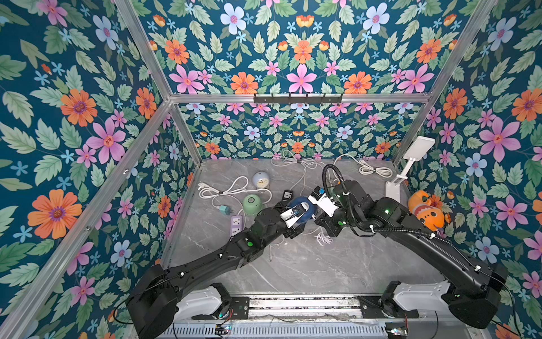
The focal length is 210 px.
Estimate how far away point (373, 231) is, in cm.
47.1
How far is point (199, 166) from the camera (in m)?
1.247
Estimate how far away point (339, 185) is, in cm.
56.6
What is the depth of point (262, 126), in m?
1.093
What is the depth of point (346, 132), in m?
1.121
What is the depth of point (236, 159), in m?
1.255
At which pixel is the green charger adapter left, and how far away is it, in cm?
(225, 210), 97.6 cm
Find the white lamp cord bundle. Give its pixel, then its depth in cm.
(366, 169), 117.3 cm
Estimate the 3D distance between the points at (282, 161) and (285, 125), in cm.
22.6
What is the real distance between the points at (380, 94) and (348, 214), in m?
0.673
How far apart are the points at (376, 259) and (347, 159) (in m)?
0.608
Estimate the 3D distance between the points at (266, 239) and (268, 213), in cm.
8.6
